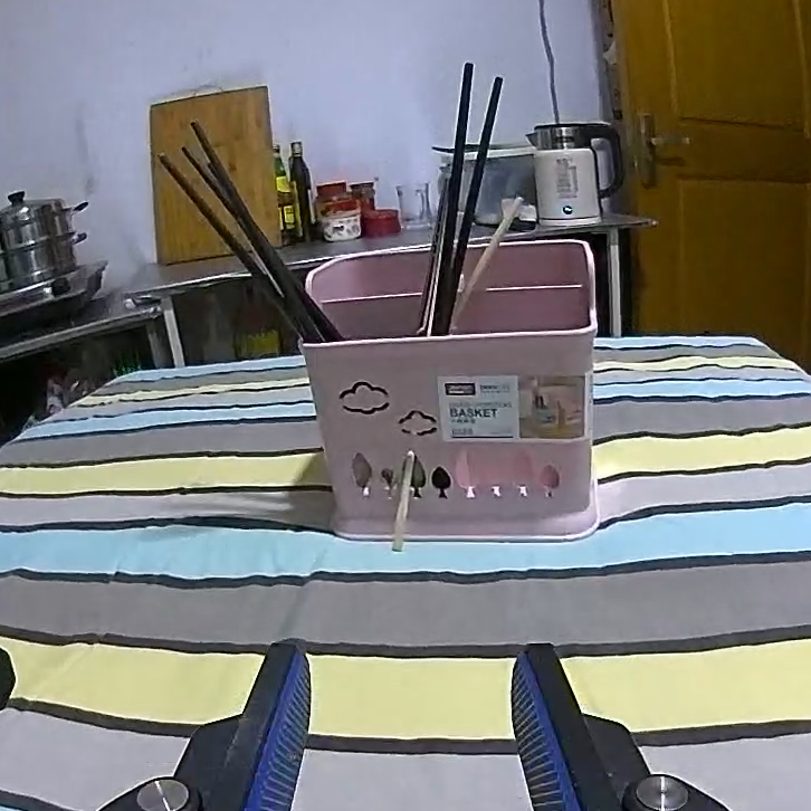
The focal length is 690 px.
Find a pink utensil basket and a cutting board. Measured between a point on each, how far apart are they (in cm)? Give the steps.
Pink utensil basket: at (494, 411), depth ≈ 32.9 cm
Cutting board: at (239, 123), depth ≈ 151.7 cm
Difference in the image plane ≈ 100.2 cm
Depth difference = 151.7 - 32.9 = 118.8 cm
Total distance = sqrt(difference in the image plane^2 + depth difference^2) = sqrt(100.2^2 + 118.8^2) = 155.4 cm
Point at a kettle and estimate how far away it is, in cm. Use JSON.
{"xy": [568, 169], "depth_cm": 136.9}
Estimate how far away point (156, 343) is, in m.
1.309
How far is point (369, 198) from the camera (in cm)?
169.3
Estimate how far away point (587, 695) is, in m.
0.249
